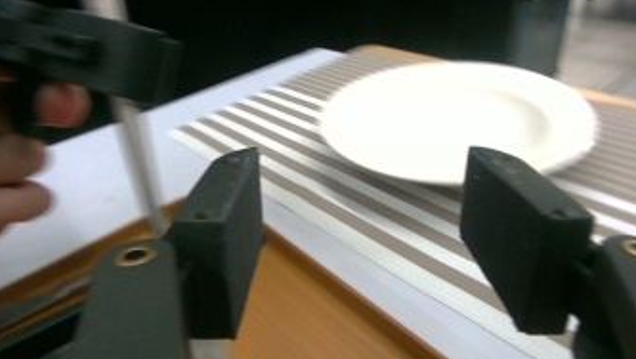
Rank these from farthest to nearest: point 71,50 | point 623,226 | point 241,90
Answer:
point 241,90 → point 623,226 → point 71,50

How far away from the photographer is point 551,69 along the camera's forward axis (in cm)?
191.2

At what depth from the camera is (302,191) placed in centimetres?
32.4

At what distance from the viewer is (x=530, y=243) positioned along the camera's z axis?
0.262ft

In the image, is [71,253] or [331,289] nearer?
[331,289]

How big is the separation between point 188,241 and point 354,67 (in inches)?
19.38

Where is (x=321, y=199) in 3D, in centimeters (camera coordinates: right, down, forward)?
(0.3, 1.5, 31.3)

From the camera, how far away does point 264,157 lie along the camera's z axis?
0.374m

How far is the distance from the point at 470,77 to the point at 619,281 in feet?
1.194

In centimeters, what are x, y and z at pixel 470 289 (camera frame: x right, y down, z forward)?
(8.6, 6.2, 22.8)

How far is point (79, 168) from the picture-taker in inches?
15.73

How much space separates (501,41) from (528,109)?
4.002ft

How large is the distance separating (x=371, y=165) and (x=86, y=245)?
0.198 m

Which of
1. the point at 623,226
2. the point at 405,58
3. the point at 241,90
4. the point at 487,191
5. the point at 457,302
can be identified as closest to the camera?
the point at 487,191

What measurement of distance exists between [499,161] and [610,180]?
0.253 meters

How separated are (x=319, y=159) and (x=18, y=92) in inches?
8.85

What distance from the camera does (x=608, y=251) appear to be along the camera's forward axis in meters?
0.070

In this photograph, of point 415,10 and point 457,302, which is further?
point 415,10

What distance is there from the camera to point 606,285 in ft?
0.218

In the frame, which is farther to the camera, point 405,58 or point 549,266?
point 405,58

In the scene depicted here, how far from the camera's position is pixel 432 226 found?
0.274m

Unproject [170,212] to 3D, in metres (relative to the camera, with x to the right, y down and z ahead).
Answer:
(-0.106, 0.024, 0.304)

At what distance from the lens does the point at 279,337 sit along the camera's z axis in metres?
0.213
